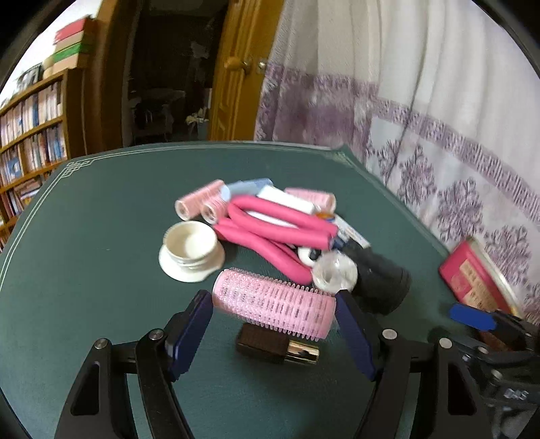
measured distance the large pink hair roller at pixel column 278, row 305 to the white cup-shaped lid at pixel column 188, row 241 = 0.128 m.
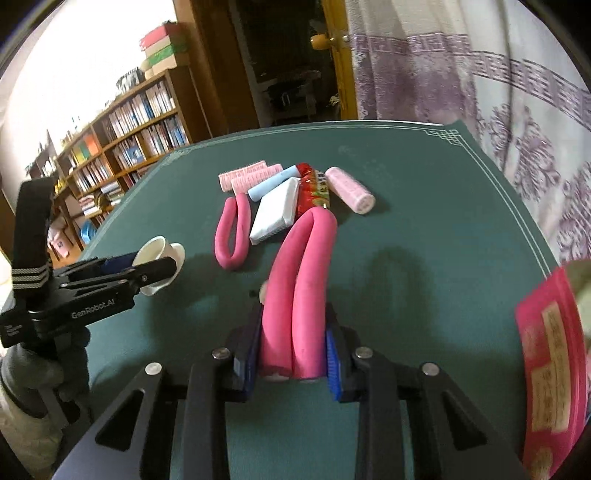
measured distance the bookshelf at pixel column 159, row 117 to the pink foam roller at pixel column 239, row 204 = 1.314 m.
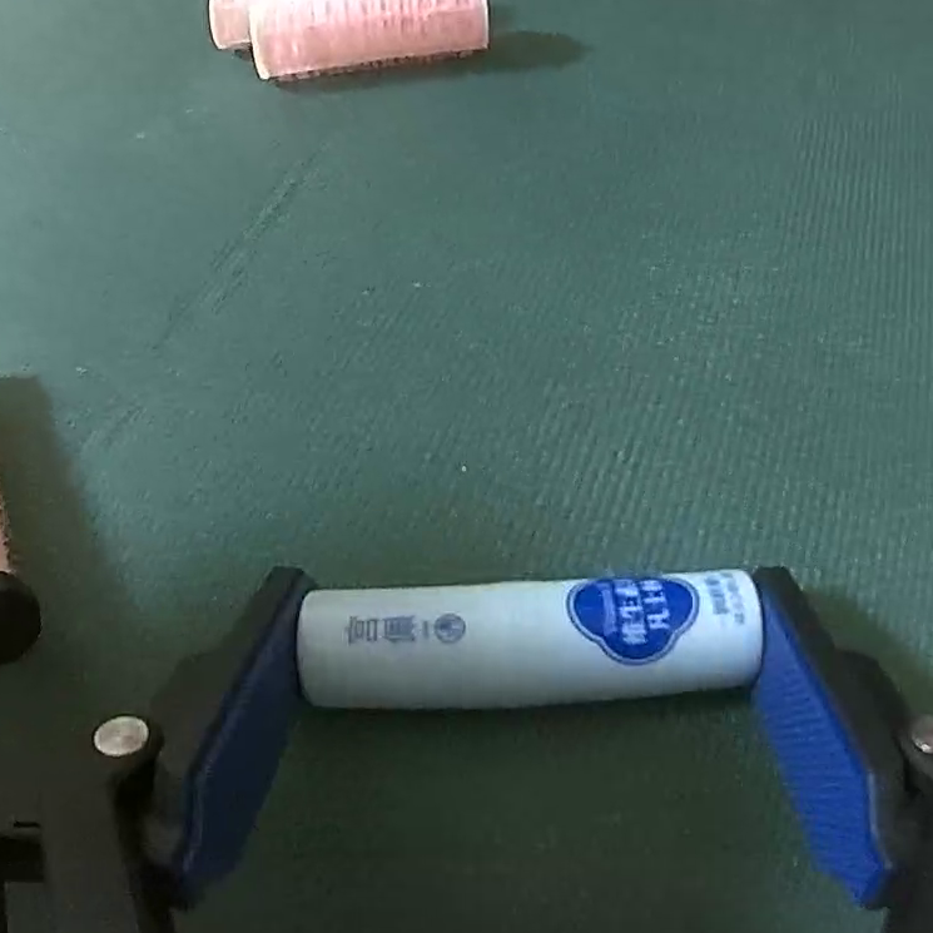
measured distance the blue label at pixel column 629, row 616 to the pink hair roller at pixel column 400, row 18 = 0.180 m.
